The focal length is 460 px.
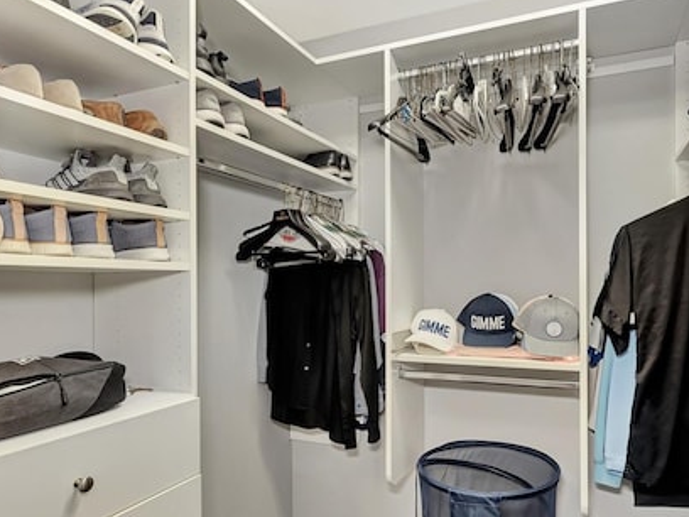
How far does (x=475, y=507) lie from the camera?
1488mm

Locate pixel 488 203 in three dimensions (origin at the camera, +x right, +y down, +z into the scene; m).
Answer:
(0.64, -0.24, 1.99)

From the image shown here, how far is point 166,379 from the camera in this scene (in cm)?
144

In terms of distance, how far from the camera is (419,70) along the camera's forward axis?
1.82 m

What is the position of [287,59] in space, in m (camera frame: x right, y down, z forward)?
(-0.21, -0.78, 1.93)

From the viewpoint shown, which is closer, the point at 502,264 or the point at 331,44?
the point at 502,264

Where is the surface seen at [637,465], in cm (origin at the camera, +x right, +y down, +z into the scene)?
(93, 66, 134)

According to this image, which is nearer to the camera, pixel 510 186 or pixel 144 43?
pixel 144 43

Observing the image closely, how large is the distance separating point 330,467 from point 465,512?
3.06 ft

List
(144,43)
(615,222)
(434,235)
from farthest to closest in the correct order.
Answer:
(434,235) > (615,222) > (144,43)

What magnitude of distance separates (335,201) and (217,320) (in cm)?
76

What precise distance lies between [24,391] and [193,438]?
0.46m

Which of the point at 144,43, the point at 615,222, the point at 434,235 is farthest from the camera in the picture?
the point at 434,235

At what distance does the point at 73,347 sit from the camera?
151cm

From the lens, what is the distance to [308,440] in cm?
235

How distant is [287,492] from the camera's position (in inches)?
92.3

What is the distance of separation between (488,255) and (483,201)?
0.78ft

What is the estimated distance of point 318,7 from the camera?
6.82 feet

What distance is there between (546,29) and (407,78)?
538 millimetres

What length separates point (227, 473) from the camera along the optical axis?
198 cm

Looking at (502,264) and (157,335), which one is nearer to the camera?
(157,335)

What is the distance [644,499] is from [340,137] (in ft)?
6.36

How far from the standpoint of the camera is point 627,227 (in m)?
1.42
